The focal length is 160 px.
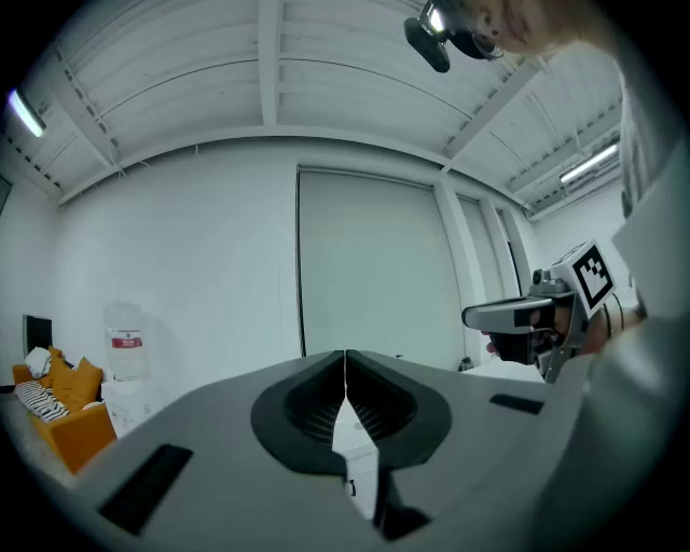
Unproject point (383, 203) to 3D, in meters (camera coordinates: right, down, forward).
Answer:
(0.364, -0.681, 1.471)

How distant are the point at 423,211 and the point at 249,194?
163.8 cm

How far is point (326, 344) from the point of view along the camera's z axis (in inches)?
41.23

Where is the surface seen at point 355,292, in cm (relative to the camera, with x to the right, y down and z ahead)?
(7.2, 13.9, 118.5)

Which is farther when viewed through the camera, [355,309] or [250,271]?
[355,309]

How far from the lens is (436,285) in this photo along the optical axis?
1.394 meters

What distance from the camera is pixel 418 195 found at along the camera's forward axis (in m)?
1.643

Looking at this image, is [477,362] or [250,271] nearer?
[250,271]

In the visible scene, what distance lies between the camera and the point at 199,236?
0.864 metres

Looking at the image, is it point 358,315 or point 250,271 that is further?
point 358,315

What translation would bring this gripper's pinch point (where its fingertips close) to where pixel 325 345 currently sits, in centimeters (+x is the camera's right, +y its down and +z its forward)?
(-14.6, 43.3, 93.4)

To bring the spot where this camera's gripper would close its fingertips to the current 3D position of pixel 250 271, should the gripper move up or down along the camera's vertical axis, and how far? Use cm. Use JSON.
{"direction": "up", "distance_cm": 7.0}

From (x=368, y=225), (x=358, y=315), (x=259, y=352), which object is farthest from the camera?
(x=368, y=225)

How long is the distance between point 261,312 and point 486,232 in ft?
9.212

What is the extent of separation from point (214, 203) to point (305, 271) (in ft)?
2.806

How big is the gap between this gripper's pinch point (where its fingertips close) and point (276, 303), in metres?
0.897

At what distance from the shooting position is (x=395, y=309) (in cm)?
123.0

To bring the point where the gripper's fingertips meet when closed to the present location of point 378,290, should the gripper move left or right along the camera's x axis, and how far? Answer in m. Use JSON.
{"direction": "right", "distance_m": 0.251}

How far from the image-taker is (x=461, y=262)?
1442 mm

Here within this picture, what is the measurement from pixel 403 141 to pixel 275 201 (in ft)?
4.757

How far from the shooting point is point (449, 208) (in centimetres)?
154.8

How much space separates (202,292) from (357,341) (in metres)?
1.068

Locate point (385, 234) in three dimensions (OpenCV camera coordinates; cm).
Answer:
(35.0, -34.6, 138.0)

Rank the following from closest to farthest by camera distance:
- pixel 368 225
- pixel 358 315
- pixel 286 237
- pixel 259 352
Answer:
pixel 259 352, pixel 286 237, pixel 358 315, pixel 368 225

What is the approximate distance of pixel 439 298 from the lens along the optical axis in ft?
4.496

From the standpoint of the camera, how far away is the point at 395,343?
116.3 centimetres

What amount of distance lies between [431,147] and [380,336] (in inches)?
82.25
